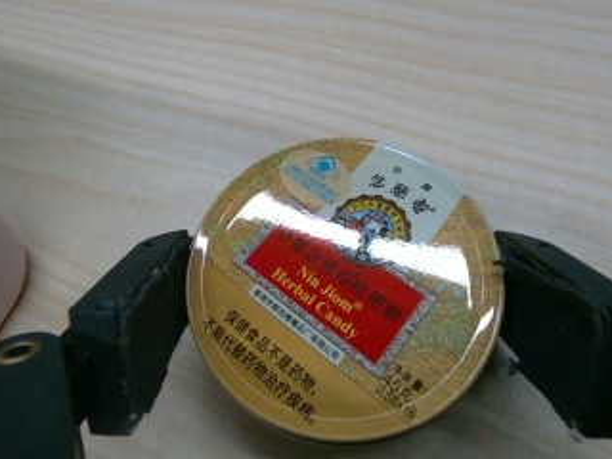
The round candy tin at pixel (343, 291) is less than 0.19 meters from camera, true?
yes
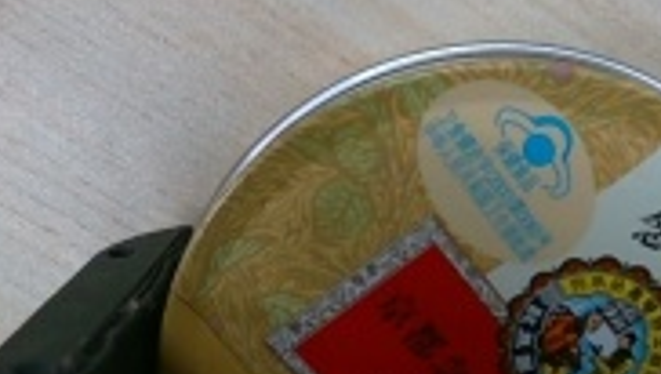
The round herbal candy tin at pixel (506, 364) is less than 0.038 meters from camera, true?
no
